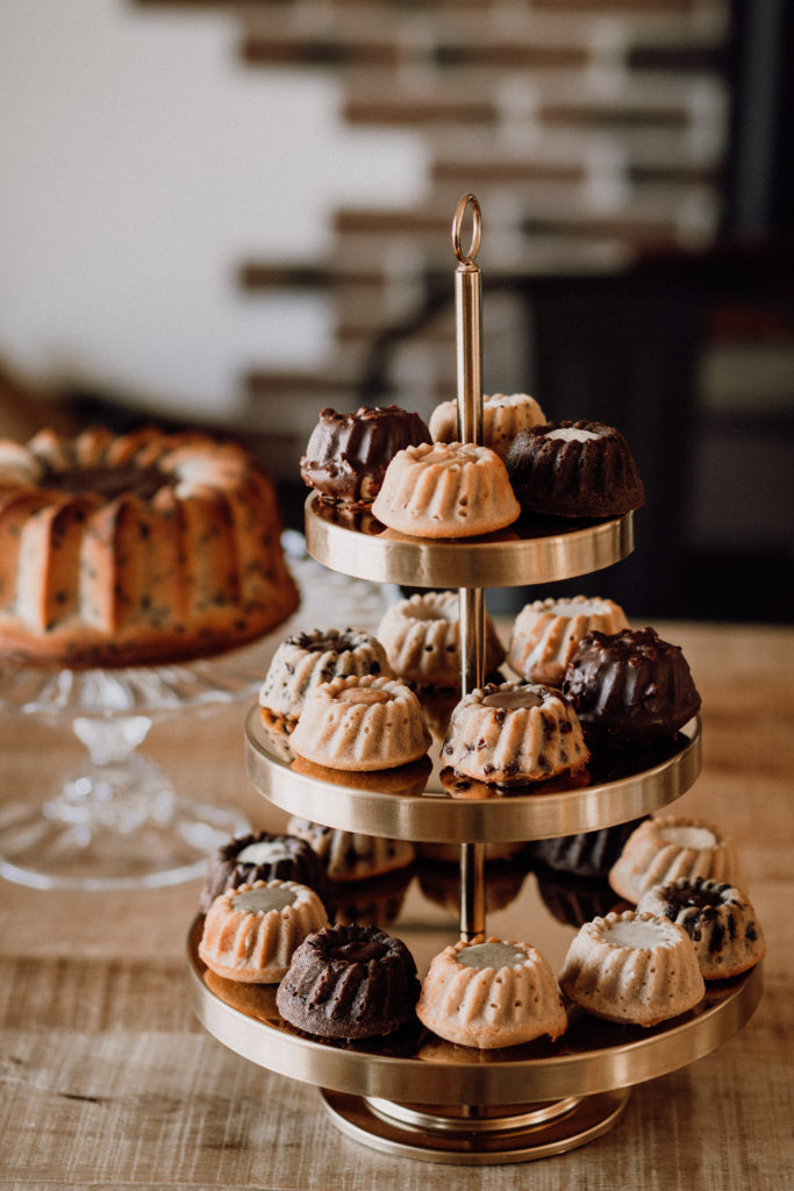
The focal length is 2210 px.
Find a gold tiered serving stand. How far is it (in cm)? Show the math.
Location: (424, 810)
Edges: (459, 202), (474, 1160)
Span in pixels = sqrt((474 - 459)^2 + (1160 - 202)^2) = 958 px
Actual span ≈ 41.9 cm
Distance = focal length * actual span / span in pixels = 2210 * 41.9 / 958 = 96.7 cm
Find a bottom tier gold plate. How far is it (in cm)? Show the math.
Location: (464, 1079)
Edges: (202, 1022), (736, 1032)
Span in pixels = sqrt((736 - 202)^2 + (1032 - 1022)^2) = 534 px
Actual span ≈ 24.2 cm
Distance = focal length * actual span / span in pixels = 2210 * 24.2 / 534 = 100.2 cm
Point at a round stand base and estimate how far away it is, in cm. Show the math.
Location: (476, 1128)
Edges: (337, 1126), (613, 1124)
Span in pixels = sqrt((613 - 337)^2 + (1126 - 1124)^2) = 276 px
Actual span ≈ 12.8 cm
Distance = focal length * actual span / span in pixels = 2210 * 12.8 / 276 = 102.5 cm
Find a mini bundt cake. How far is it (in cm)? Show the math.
Location: (491, 995)
Edges: (422, 990), (562, 1001)
Span in pixels = sqrt((562 - 422)^2 + (1001 - 990)^2) = 140 px
Actual span ≈ 6.1 cm
Distance = focal length * actual span / span in pixels = 2210 * 6.1 / 140 = 96.3 cm
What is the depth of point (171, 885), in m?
1.322
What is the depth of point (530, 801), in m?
0.947
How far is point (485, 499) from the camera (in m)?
0.945
